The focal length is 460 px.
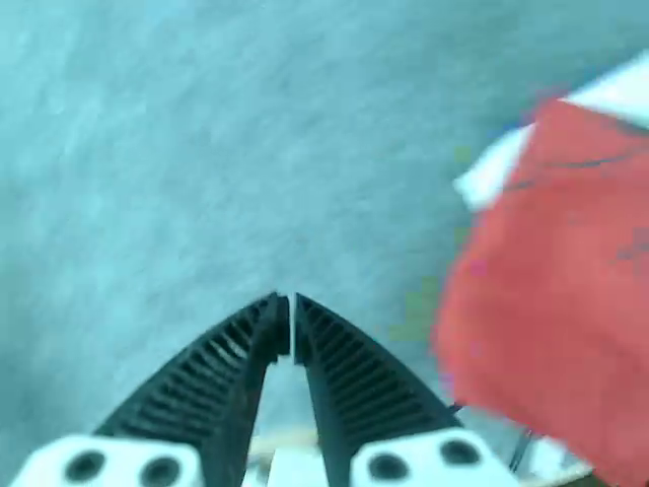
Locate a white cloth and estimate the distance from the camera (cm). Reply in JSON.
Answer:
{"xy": [497, 167], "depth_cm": 25.7}

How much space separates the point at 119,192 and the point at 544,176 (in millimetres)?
240

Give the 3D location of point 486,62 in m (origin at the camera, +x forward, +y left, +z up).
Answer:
(0.251, -0.091, 0.095)

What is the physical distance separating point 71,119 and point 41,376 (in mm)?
161

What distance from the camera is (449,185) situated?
0.855 feet

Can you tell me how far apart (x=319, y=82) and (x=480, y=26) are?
9.1cm

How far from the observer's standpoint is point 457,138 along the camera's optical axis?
257 millimetres

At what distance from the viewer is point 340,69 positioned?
0.836ft

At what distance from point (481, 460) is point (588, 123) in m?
0.230

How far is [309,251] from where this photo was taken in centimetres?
27.0

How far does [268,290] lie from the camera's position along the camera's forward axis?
10.82 inches

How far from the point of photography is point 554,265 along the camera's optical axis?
24.9 centimetres

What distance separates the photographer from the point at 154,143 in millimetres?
265

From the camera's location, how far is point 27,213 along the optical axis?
0.901 feet

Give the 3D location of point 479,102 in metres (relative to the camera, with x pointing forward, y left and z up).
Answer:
(0.254, -0.088, 0.074)
